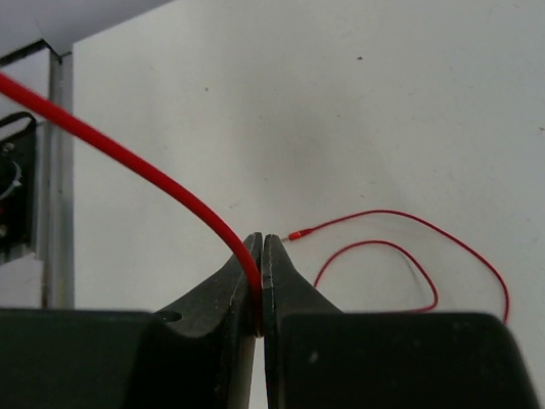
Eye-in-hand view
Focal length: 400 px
The table located at (382, 278) or the surface at (109, 324), which one's closer?
the surface at (109, 324)
Quick one: depth of the surface at (314, 245)?
~15.9 inches
Tell me how far into the scene the surface at (416, 274) sits, measured from the camera.
~14.3 inches
Estimate how far from the lens the surface at (506, 40) is.
~18.4 inches
Report the depth value at the surface at (121, 44).
~26.4 inches
How far does the surface at (165, 300) lie from the point of view of this shot?
~16.4 inches
